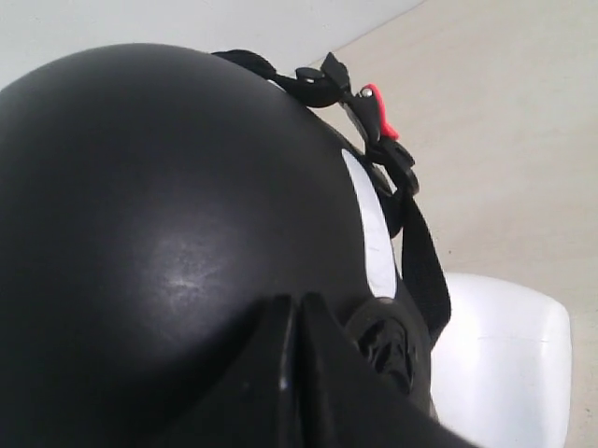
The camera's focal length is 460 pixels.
If the gripper were to line up with the shell seen at (168, 205), would it shift left or right? Format: JSON
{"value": "left"}

